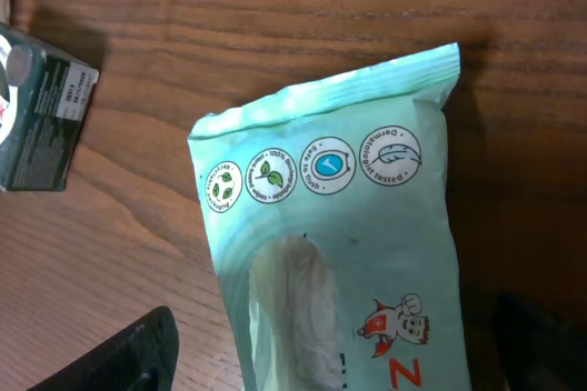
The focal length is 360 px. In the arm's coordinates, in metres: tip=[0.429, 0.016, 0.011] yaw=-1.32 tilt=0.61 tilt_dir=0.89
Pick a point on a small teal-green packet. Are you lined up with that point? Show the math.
Small teal-green packet: at (319, 160)
Where the gripper would land, going straight down: (324, 330)
Error right in the picture ≈ 0.001 m
Error up in the picture ≈ 0.044 m
Picture right, in the arm's axes = (cos(yaw), sin(yaw)) = (cos(-1.32), sin(-1.32)) = (0.248, -0.969)
Picture up, in the arm's axes = (-sin(yaw), cos(yaw)) = (0.969, 0.248)
Move = error right × picture right + error up × picture up = 0.001 × (0.248, -0.969) + 0.044 × (0.969, 0.248) = (0.043, 0.010) m
Target = tip + move = (0.429, 0.016) + (0.043, 0.010) = (0.472, 0.026) m
Length of the move = √(0.043² + 0.010²) = 0.044 m
Lined up (within 0.02 m)? 0.044 ≥ 0.02, so no
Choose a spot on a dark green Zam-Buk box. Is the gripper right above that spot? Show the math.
Dark green Zam-Buk box: at (32, 82)
Where the gripper would land, going straight down: (324, 330)
Error right in the picture ≈ -0.127 m
Error up in the picture ≈ 0.083 m
Picture right, in the arm's axes = (cos(yaw), sin(yaw)) = (cos(-1.32), sin(-1.32)) = (0.248, -0.969)
Picture up, in the arm's axes = (-sin(yaw), cos(yaw)) = (0.969, 0.248)
Move = error right × picture right + error up × picture up = -0.127 × (0.248, -0.969) + 0.083 × (0.969, 0.248) = (0.049, 0.144) m
Target = tip + move = (0.429, 0.016) + (0.049, 0.144) = (0.478, 0.160) m
Length of the move = √(0.049² + 0.144²) = 0.152 m
Lined up (within 0.02 m)? 0.152 ≥ 0.02, so no
